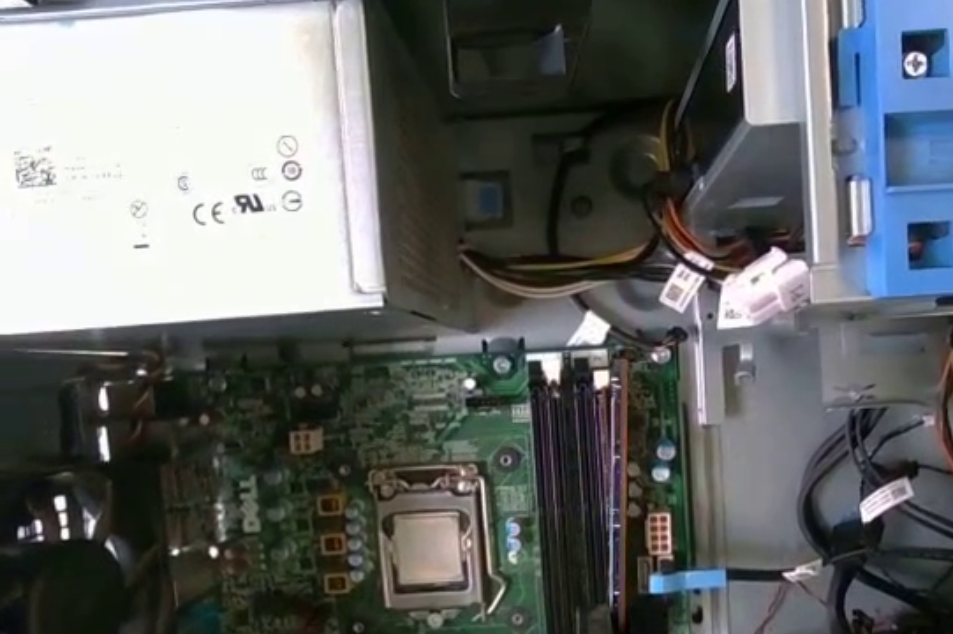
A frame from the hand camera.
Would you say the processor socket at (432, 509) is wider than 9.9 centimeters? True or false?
False.
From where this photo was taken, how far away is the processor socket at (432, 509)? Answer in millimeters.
319
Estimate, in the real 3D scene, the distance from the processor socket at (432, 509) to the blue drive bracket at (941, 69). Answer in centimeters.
25.0
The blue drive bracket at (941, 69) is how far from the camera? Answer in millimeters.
159
